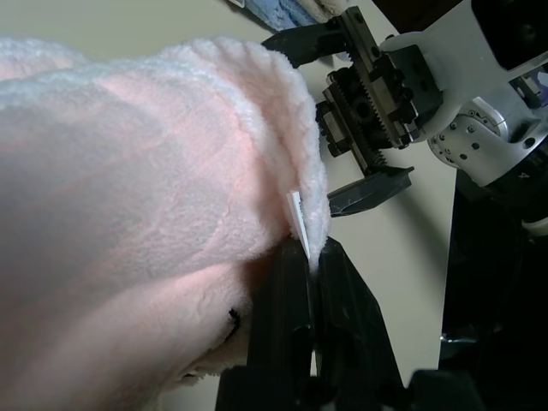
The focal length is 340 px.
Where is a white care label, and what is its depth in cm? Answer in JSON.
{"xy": [294, 197], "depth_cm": 9.8}
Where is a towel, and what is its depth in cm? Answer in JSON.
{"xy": [149, 169], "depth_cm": 9.6}
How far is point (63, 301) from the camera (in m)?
0.08
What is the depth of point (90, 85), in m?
0.10
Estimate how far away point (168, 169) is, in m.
0.10
